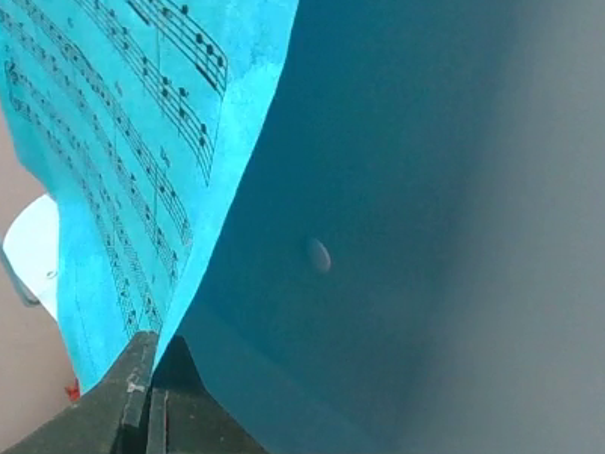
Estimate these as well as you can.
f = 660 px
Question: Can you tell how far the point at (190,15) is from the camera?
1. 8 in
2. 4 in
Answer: 2. 4 in

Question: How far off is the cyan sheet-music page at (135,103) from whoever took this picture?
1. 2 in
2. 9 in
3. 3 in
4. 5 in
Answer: 4. 5 in

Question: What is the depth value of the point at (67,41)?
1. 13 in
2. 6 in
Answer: 2. 6 in

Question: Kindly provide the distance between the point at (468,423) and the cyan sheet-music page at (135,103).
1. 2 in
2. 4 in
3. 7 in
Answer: 2. 4 in

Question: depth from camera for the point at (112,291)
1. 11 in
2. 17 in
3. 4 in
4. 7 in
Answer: 4. 7 in

